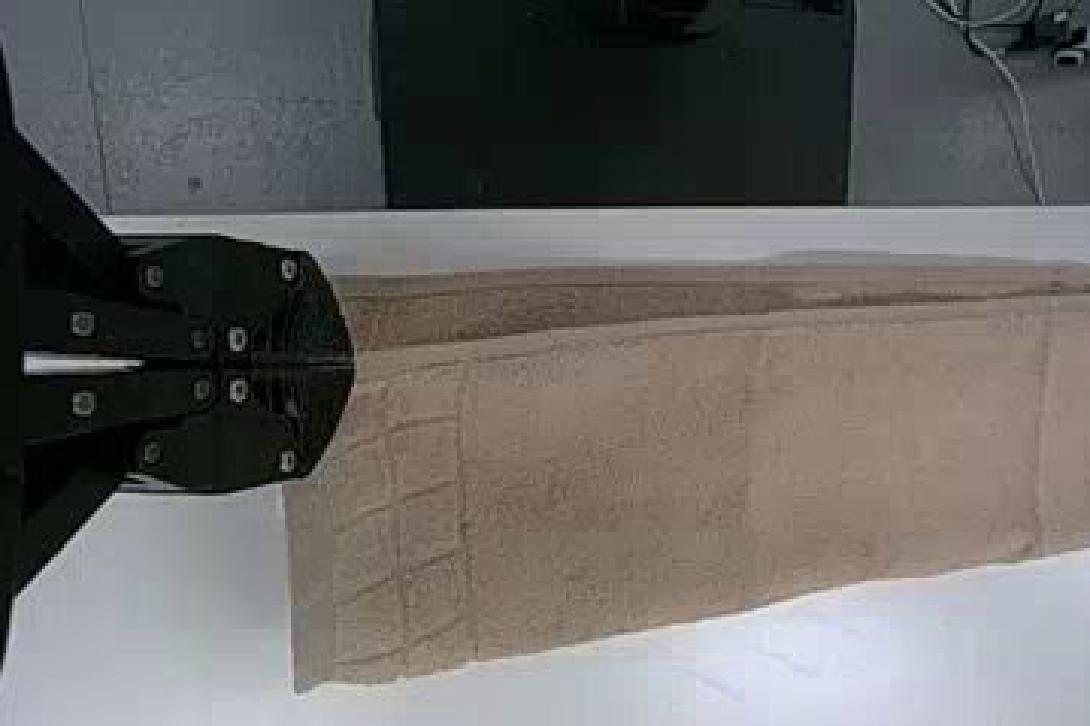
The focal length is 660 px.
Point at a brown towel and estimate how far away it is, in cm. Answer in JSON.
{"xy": [591, 479], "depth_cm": 30.8}
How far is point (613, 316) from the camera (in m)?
0.296
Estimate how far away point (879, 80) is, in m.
1.241
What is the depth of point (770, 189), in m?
0.826
